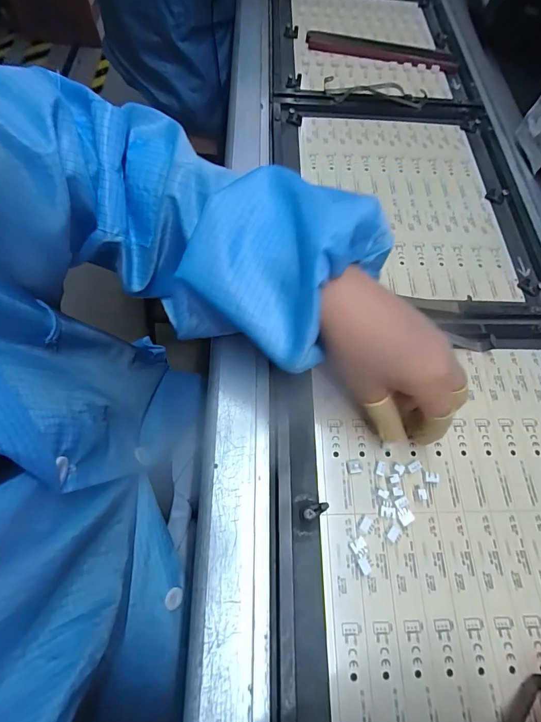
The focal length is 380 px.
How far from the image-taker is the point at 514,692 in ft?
0.80

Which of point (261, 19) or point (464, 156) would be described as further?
point (261, 19)

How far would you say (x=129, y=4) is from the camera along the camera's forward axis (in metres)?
0.69

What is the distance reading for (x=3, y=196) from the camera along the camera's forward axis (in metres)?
0.20

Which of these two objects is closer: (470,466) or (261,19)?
(470,466)

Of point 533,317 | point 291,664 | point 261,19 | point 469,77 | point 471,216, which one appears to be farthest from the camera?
point 261,19

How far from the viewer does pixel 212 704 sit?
0.764ft

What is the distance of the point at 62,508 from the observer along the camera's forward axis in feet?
0.88

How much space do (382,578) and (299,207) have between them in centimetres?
25.1

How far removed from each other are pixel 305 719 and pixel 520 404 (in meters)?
0.27

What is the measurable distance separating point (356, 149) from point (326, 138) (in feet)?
0.13

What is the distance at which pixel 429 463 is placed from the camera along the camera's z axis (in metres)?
0.29

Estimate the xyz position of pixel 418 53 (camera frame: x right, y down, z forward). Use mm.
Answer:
(211, -437, 498)

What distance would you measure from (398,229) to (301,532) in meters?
0.30

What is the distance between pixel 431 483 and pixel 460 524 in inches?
1.31

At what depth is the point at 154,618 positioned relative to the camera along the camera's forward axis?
1.323 ft

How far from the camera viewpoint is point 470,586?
265 millimetres

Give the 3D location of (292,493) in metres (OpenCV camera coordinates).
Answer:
(0.017, 0.095, 0.285)

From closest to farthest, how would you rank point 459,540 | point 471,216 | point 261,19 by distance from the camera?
point 459,540 → point 471,216 → point 261,19

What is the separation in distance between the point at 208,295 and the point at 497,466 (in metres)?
0.25

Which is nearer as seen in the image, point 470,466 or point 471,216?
point 470,466

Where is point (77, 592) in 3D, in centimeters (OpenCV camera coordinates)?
(-14.2, 16.9, 30.1)

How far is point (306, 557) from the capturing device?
0.891 feet
